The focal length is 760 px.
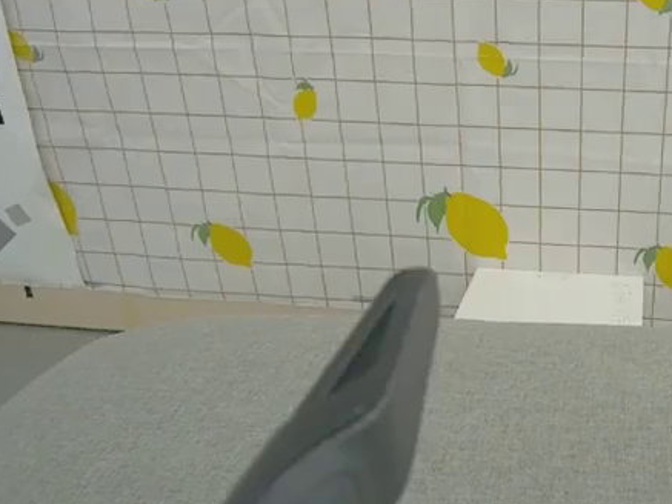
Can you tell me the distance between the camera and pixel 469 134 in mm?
927

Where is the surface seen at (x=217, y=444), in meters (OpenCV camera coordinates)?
(-0.054, 0.090, 0.386)

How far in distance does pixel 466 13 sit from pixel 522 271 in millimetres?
338

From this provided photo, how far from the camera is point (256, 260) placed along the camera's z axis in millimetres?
1124

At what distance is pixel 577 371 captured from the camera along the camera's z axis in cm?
39.1

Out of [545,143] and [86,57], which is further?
[86,57]

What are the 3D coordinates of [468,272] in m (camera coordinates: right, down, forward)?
(0.172, 0.027, 1.013)

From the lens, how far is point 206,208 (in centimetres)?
111.1

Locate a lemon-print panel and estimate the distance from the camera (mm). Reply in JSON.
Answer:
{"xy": [560, 68], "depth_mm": 851}

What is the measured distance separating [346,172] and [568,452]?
71.5 cm

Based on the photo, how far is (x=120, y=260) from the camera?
1.205 m

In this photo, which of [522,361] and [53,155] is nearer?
[522,361]

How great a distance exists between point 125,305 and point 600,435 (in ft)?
3.276

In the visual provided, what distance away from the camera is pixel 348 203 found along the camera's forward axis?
1032 millimetres

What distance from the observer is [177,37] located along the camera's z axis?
3.311 feet

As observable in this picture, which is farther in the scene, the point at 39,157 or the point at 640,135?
the point at 39,157

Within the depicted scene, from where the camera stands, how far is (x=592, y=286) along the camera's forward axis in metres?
0.920

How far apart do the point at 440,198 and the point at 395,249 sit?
100mm
